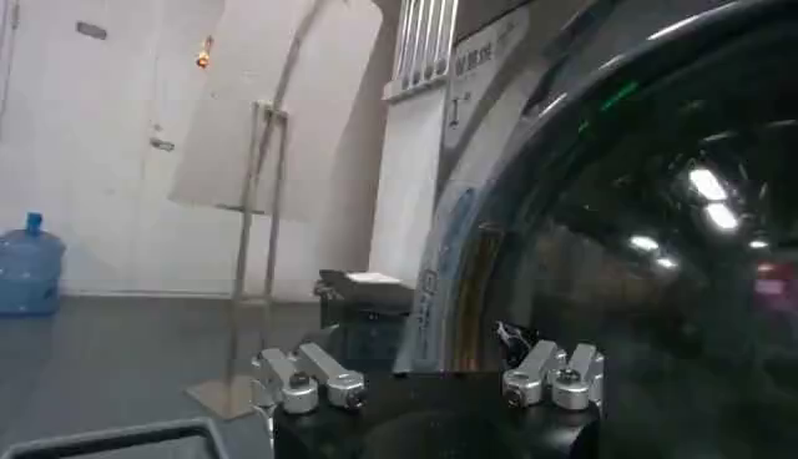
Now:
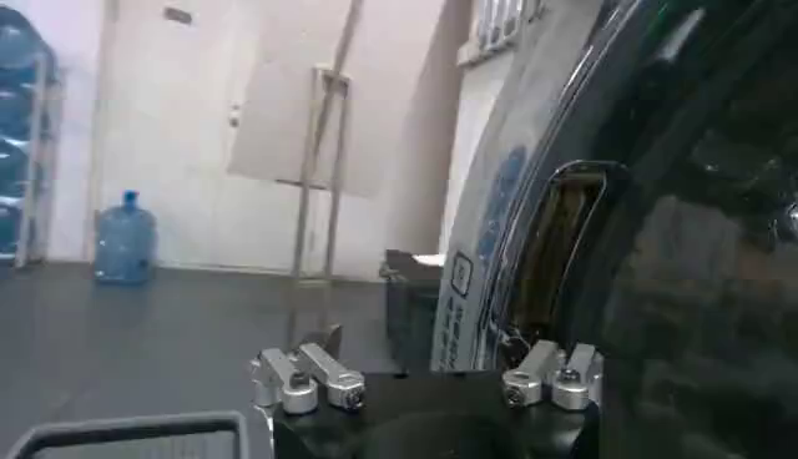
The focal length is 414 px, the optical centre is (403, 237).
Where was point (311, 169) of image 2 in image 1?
[251, 195]
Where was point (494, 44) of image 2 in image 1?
[415, 85]
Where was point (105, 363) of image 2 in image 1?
[26, 398]
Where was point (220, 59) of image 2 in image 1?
[140, 78]
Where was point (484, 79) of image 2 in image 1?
[406, 114]
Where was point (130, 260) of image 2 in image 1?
[36, 288]
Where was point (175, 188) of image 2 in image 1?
[88, 211]
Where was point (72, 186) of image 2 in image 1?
out of view
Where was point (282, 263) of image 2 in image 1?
[212, 286]
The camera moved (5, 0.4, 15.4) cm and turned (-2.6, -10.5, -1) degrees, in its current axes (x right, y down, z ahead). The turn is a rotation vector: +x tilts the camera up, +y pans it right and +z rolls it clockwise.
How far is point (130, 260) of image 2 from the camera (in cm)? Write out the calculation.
Same point in image 1: (36, 288)
Lens distortion: small
Without the rotation = (36, 288) rotated by (2.6, 10.5, 1) degrees = (154, 259)
Shift in x = 154 − 130 = 24 px
Pixels from centre = 154 − 403 = -249 px
Depth = (focal length × move right − pixels from centre × move ahead) / shift = (414 × 5 − (-249) × 15.4) / 24 = (2070 − (-3834.6)) / 24 = 5904.6 / 24 = 246.0 cm
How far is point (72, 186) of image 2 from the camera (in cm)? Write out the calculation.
Same point in image 1: out of view, so can't triangulate
Depth ≈ 274.6 cm
